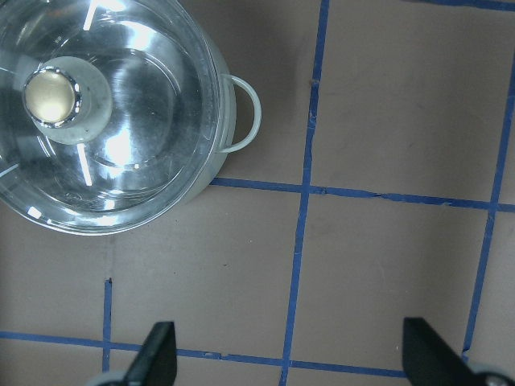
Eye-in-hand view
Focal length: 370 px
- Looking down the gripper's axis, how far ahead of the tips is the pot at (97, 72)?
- About 157 millimeters.
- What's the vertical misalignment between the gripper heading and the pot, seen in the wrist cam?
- Moving 138 millimeters up aligns it.
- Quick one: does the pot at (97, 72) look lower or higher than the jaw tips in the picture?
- The pot at (97, 72) is higher in the picture.
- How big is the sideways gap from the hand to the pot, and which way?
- That's 142 millimeters left.
